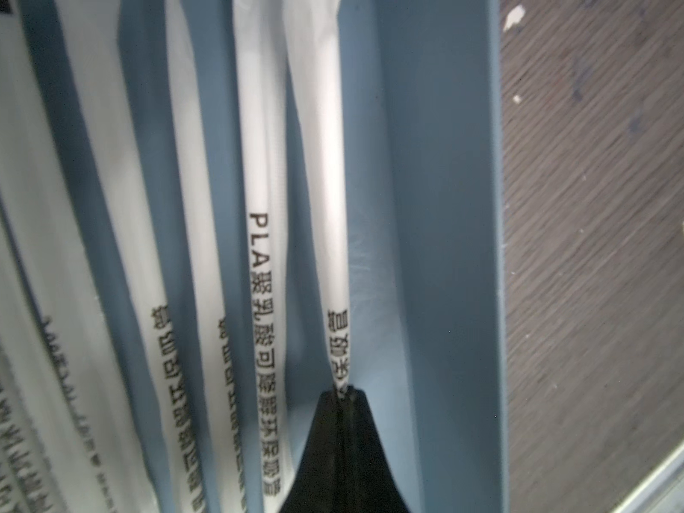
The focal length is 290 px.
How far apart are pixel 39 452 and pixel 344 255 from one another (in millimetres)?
101

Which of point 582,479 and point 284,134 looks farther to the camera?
point 582,479

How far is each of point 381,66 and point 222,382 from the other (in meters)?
0.099

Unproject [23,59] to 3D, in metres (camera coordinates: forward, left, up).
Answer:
(0.061, 0.072, 0.042)

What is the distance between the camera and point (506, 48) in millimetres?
91

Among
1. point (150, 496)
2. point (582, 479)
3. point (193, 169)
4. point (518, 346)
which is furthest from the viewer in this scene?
point (582, 479)

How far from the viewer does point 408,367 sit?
0.107 metres

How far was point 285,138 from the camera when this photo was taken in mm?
78

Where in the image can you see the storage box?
(443, 222)

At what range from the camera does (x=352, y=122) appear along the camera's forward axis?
0.268 ft

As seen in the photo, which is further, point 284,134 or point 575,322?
point 575,322

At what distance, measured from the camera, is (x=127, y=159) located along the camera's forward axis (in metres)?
0.070

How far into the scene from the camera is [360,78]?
7.9 cm

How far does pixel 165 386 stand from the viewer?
8.5 cm

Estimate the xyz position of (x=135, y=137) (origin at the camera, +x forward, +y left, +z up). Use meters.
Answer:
(0.070, 0.052, 0.028)

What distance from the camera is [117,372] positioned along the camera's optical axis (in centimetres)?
8.3

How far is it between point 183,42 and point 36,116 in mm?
38

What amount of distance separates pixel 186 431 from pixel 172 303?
40 millimetres
